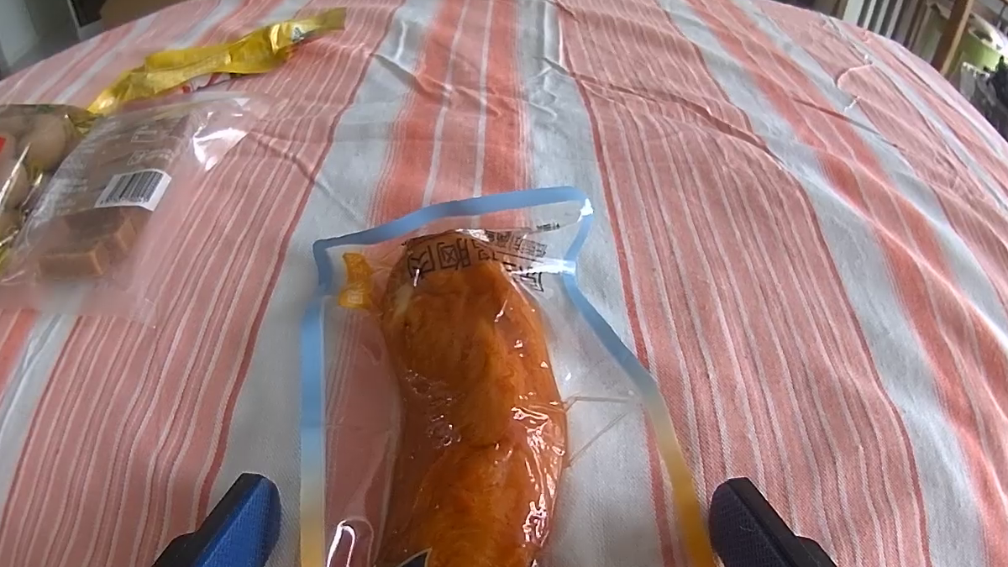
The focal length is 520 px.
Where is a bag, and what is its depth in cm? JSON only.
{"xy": [93, 245], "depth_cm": 14.8}
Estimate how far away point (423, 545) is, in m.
0.09
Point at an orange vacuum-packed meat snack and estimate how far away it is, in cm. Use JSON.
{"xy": [480, 454], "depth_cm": 10.0}
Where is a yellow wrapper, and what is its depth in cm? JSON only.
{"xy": [266, 48], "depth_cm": 24.0}
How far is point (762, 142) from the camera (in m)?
0.20
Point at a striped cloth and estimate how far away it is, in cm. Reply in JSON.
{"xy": [868, 321], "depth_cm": 14.1}
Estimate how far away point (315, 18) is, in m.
0.25
